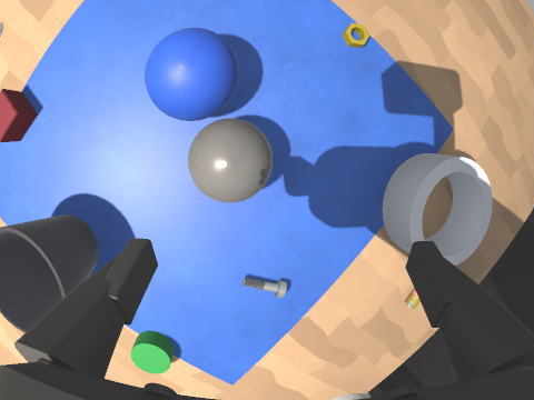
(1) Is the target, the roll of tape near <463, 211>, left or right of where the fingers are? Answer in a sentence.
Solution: Pretty sure it's right.
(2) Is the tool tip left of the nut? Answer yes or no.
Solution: Yes.
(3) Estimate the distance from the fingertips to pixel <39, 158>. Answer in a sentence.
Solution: Distance is 10.2 in.
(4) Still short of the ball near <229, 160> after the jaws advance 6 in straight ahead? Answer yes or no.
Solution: No.
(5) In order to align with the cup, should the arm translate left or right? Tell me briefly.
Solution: Left!
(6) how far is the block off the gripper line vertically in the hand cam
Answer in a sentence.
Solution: Moving 1.6 in up aligns it.
